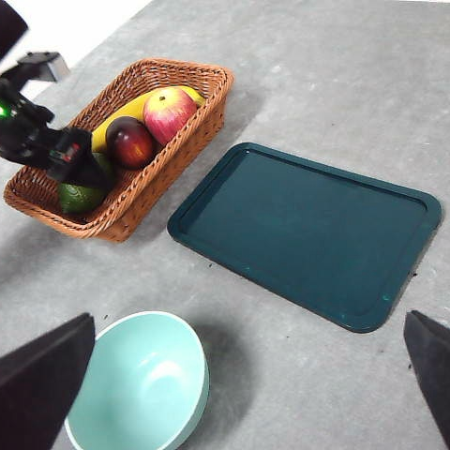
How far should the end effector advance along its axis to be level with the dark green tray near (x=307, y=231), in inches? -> 12.0 in.
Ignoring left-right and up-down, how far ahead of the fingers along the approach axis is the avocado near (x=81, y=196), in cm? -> 37.9 cm.
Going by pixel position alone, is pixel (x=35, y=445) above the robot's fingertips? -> No.
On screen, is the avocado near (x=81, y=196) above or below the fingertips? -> Above.
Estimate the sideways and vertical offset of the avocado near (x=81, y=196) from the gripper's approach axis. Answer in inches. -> Left by 7.9 in and down by 3.2 in.
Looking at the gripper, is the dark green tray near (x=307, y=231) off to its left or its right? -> Right.
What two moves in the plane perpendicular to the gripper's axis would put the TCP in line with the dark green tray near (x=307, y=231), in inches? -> Right by 2.4 in and down by 3.7 in.
